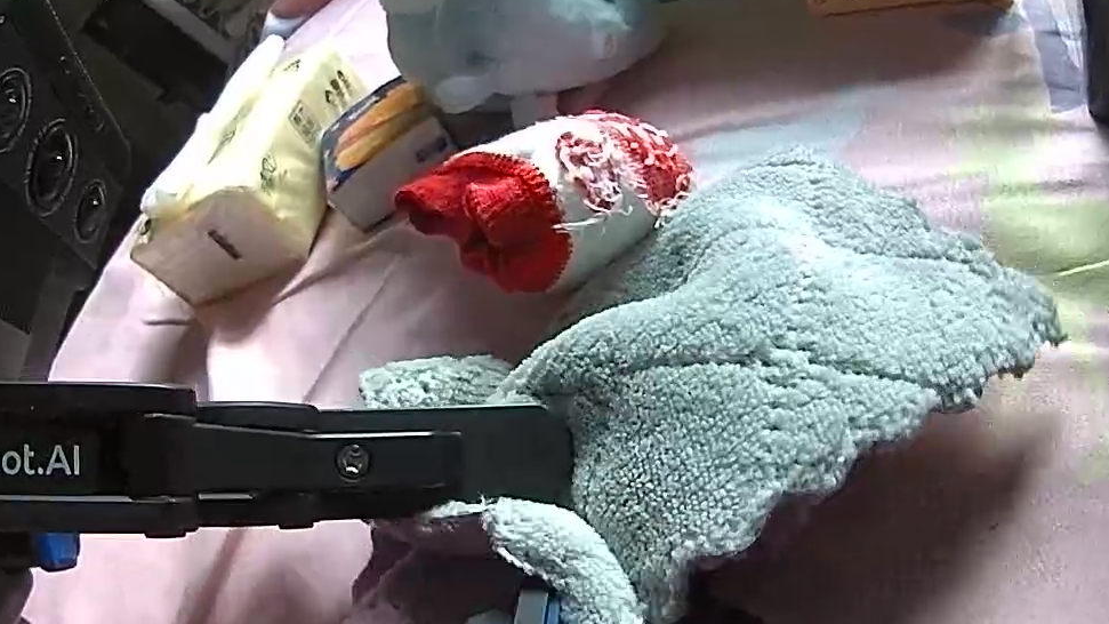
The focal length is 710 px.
What's the range from the camera to the cloth at pixel (x=541, y=207)? Answer: Approximately 146 millimetres.
The cloth at pixel (x=541, y=207): how long? Answer: Approximately 55 millimetres.
